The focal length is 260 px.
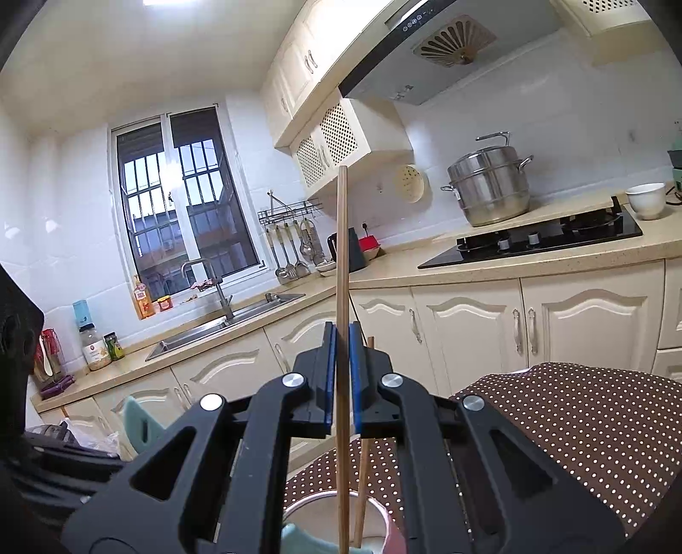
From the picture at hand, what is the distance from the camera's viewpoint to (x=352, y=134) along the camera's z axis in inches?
48.13

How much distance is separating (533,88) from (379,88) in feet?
2.215

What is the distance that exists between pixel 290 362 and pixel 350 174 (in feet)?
3.502

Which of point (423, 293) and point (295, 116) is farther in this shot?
point (295, 116)

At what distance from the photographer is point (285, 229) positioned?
170.0 cm

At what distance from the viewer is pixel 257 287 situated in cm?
158.3

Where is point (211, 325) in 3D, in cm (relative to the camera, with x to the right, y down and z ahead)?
(-66.9, 32.0, 120.3)

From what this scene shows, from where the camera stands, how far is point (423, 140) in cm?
125.1

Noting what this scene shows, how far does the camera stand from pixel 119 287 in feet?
3.614

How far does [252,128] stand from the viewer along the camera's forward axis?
5.417 ft

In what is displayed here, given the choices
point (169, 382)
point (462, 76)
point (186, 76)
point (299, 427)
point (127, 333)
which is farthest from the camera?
point (186, 76)

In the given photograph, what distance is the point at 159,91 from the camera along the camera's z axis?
1.207m

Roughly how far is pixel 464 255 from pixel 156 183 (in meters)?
1.813

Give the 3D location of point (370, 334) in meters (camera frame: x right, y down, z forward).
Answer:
(0.132, 0.331, 1.185)

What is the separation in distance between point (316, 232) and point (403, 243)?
1.958 feet

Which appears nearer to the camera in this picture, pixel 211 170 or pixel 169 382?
pixel 169 382

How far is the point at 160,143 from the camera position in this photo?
4.553 feet

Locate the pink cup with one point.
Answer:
(382, 518)
